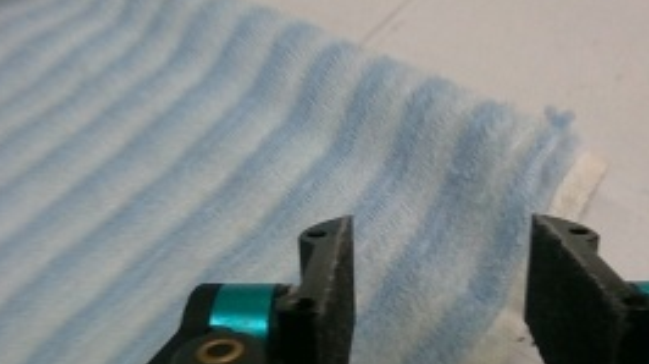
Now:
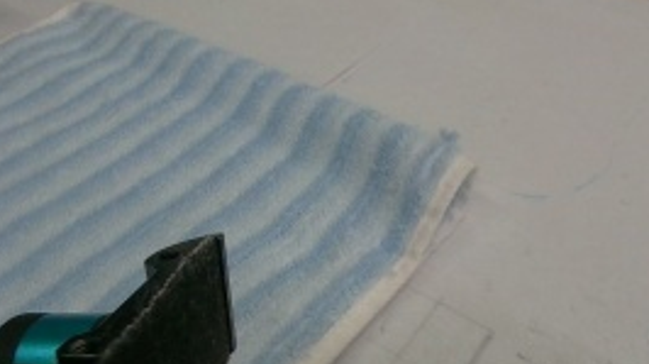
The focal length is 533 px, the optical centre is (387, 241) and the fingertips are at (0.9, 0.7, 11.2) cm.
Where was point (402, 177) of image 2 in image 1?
[497, 186]
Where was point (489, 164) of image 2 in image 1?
[607, 149]
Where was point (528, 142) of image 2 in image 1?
out of view
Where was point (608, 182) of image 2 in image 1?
out of view
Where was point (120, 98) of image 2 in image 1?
[103, 72]
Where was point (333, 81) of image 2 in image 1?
[378, 31]
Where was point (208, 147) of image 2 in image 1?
[220, 141]
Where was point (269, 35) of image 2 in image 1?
out of view
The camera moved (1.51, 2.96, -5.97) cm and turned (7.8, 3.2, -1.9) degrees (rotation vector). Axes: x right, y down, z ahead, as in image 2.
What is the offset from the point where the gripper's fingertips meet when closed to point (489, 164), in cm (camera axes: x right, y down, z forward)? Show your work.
Same point in image 1: (607, 149)
Lens distortion: small
Corrected for the turn = (607, 149) rotated by (-7.8, -3.2, 1.9) degrees = (572, 230)
Disparity in x = 572 - 489 = 83 px
Pixels from centre = 572 - 387 = 185 px
Depth = (focal length * move right - pixels from centre * move ahead) / disparity = (533 * 1.51 - 185 * (-5.97)) / 83 = (804.83 - (-1104.45)) / 83 = 1909.28 / 83 = 23.0 cm
Right of the camera = (x - centre x) * depth / focal length = (489 - 387) * 23.0 / 533 = 4.4 cm
Down from the camera = (y - centre y) * depth / focal length = (164 - 241) * 23.0 / 533 = -3.3 cm
Offset = (right, down, depth) - fingertips = (4.4, -3.3, 23.0) - (0.9, 0.7, 11.2) = (3.5, -4.0, 11.8) cm
Is that point where the fingertips would close? no
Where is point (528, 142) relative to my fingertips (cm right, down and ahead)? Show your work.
Same point in image 1: out of view, so can't triangulate
Depth by eye: about 22.9 cm
Right of the camera = (x - centre x) * depth / focal length = (528 - 387) * 22.9 / 533 = 6.1 cm
Down from the camera = (y - centre y) * depth / focal length = (142 - 241) * 22.9 / 533 = -4.3 cm
Offset = (right, down, depth) - fingertips = (6.1, -4.3, 22.9) - (0.9, 0.7, 11.2) = (5.2, -5.0, 11.7) cm
Is that point where the fingertips would close? no
